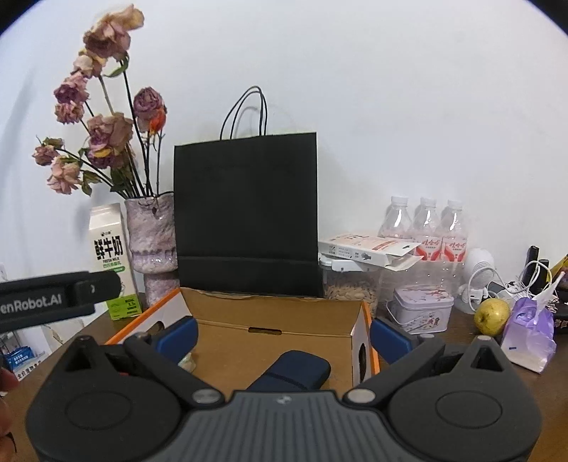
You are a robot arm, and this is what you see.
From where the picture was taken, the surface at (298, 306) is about 42.5 centimetres away.
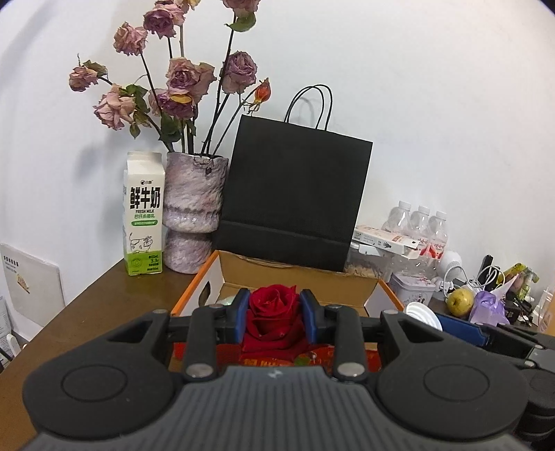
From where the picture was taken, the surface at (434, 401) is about 4.1 centimetres away.
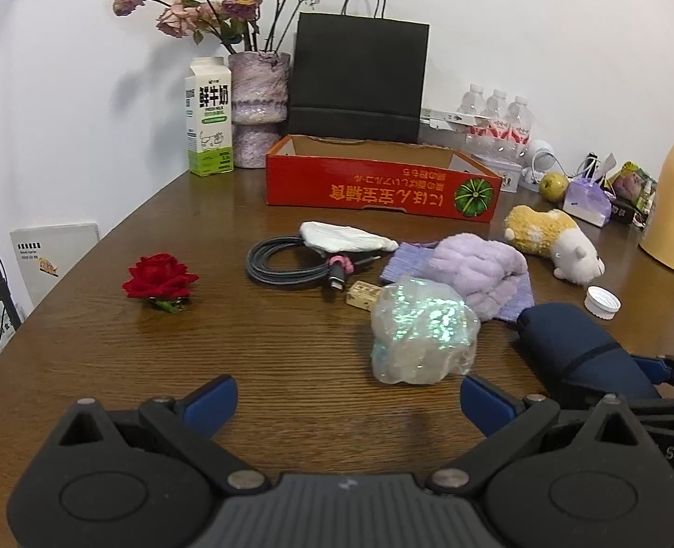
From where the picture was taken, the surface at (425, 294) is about 18.8 centimetres away.
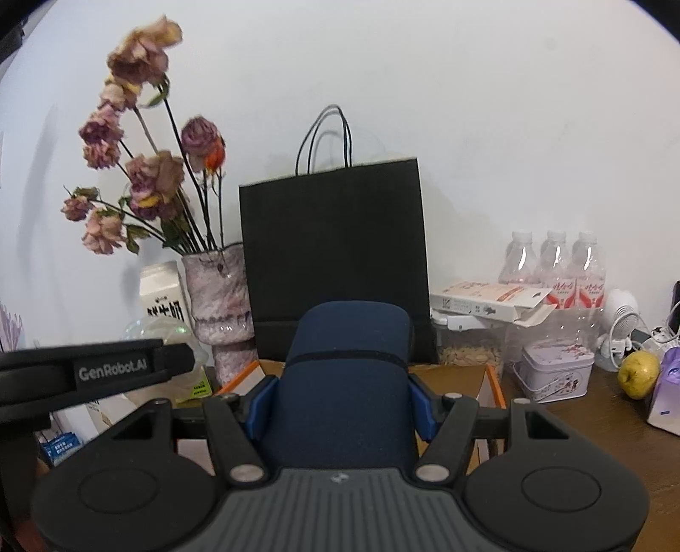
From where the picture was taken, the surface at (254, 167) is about 50.8 centimetres away.
